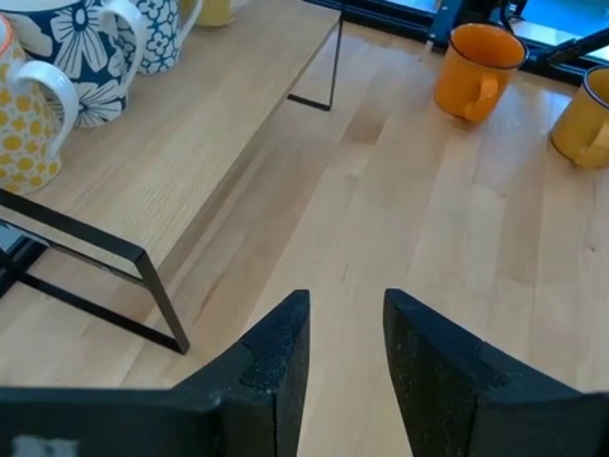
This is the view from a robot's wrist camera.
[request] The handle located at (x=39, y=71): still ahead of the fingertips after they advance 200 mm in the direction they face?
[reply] No.
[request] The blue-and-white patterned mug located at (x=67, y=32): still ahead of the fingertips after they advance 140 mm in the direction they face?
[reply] Yes.
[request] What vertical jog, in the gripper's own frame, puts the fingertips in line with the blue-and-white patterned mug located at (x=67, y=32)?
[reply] 90 mm up.
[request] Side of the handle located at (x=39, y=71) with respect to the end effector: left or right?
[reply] left
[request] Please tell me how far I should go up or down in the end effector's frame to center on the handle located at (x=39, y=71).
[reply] 63 mm up.
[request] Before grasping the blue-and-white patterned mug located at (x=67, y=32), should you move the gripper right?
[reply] No.
